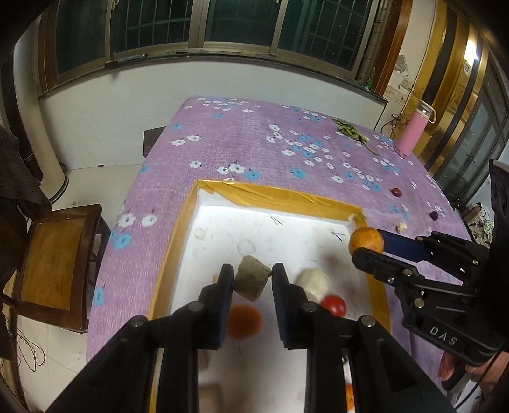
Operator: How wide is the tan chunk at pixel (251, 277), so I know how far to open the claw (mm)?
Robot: Just about 18 mm.
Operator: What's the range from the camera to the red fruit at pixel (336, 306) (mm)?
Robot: Roughly 165 mm.
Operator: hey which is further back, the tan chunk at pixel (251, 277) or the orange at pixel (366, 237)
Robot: I think the orange.
